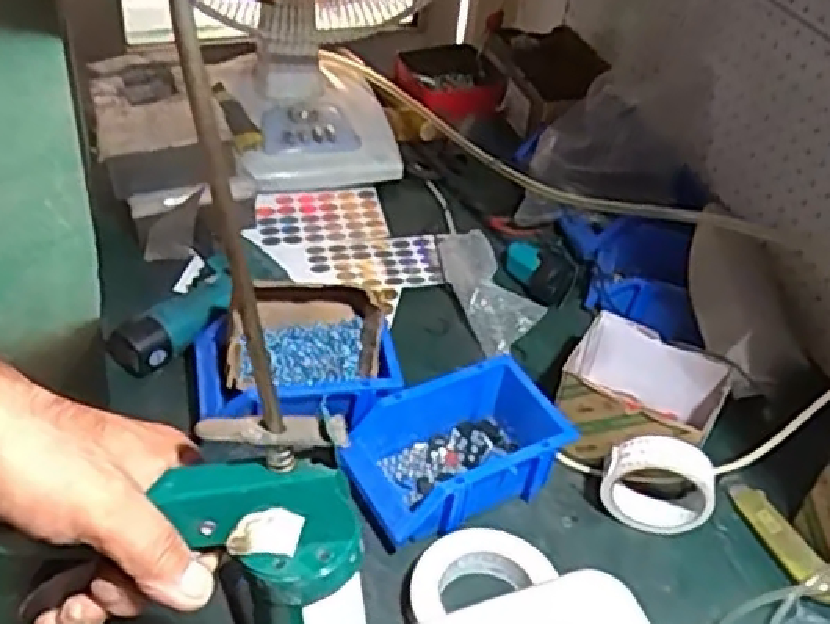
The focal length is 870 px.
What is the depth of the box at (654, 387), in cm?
83.2
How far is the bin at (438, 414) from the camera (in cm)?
79.4
